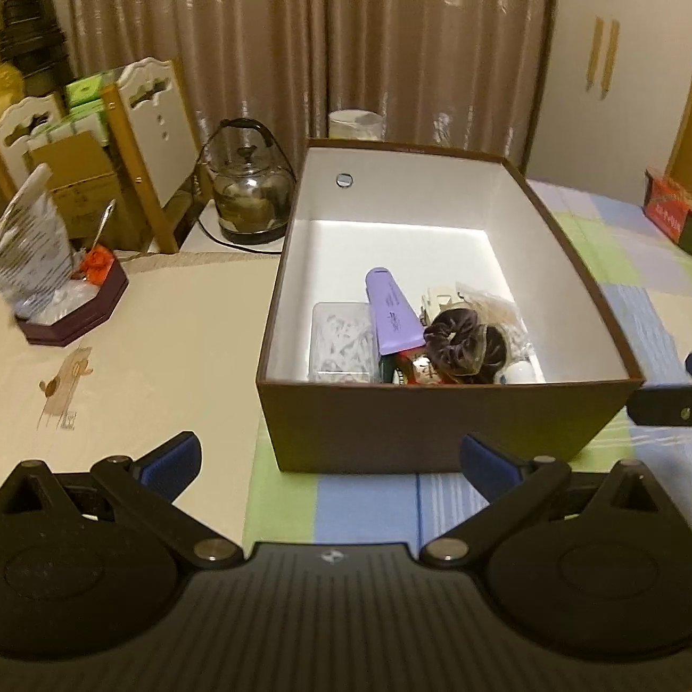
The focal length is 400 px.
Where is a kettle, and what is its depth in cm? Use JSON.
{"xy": [252, 188], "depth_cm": 95.3}
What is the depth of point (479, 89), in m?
1.210
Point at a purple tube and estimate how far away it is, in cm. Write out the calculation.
Position in the image: (396, 323)
Edges: (373, 313), (410, 305)
Size in the image = sqrt((410 - 373)^2 + (313 - 305)^2) = 38 px
Actual size ≈ 3.5 cm
Distance from the camera = focal length * actual size / size in the image = 400 * 3.5 / 38 = 36.8 cm
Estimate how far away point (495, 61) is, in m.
1.110
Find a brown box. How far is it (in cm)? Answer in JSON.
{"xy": [429, 214], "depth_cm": 48.6}
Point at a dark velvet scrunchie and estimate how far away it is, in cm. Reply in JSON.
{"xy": [452, 337], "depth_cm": 30.6}
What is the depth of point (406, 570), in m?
0.055
